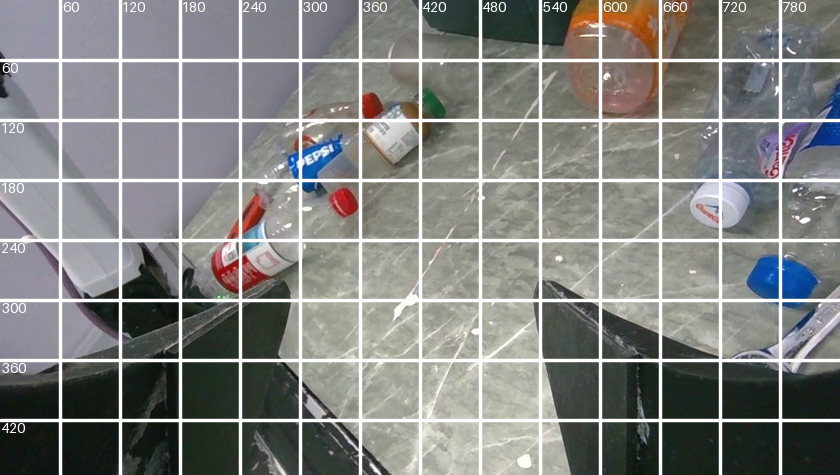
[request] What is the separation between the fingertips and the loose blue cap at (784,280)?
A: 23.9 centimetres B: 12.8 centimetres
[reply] A
